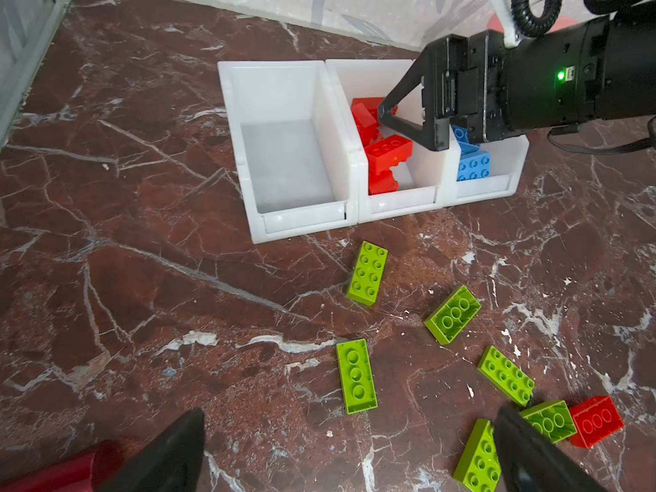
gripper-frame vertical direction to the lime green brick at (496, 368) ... down
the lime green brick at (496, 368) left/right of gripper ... right
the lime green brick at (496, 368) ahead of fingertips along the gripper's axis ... 18.7 centimetres
